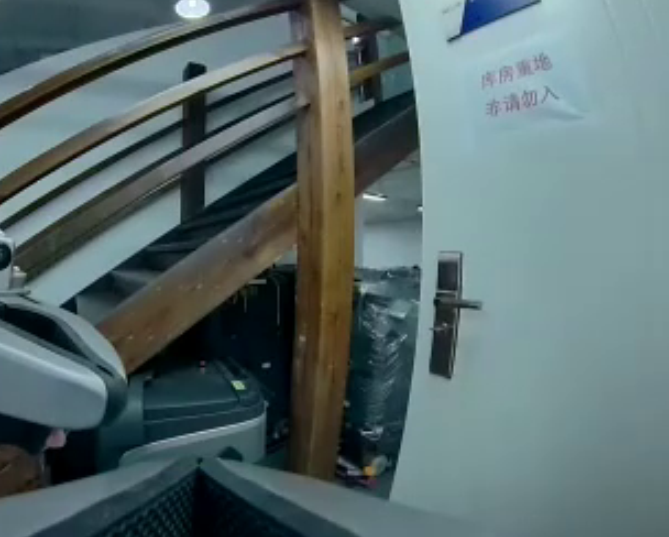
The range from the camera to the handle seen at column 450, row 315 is 0.97 metres.
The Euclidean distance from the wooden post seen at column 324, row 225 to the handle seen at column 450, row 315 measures 0.51 metres.
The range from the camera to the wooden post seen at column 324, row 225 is 1.21 metres.
